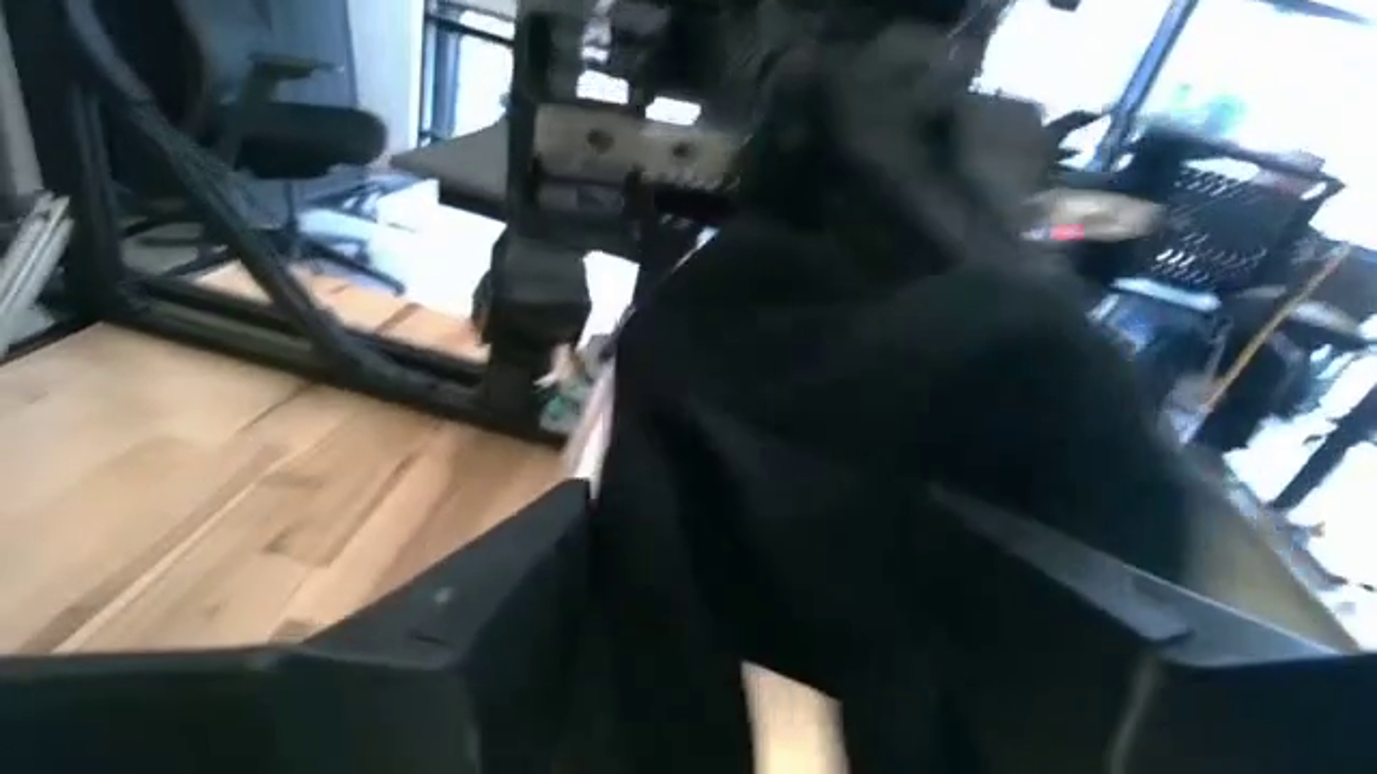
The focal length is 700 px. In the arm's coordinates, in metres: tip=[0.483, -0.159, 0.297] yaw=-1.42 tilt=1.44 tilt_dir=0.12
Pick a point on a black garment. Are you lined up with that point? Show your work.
Black garment: pixel (829, 388)
Spot straight below the gripper: (776, 506)
Error right in the picture ≈ 0.003 m
Error up in the picture ≈ 0.009 m
Picture right, in the arm's axes = (cos(yaw), sin(yaw)) = (cos(-1.42), sin(-1.42)) = (0.150, -0.989)
Picture up, in the arm's axes = (-sin(yaw), cos(yaw)) = (0.989, 0.150)
Move = error right · picture right + error up · picture up = 0.003 · (0.150, -0.989) + 0.009 · (0.989, 0.150) = (0.009, -0.002) m
New position = tip + move = (0.483, -0.159) + (0.009, -0.002) = (0.492, -0.161) m
Length of the move = √(0.009² + (-0.002)²) = 0.009 m
Lined up (within 0.02 m)? 0.009 < 0.02, so yes
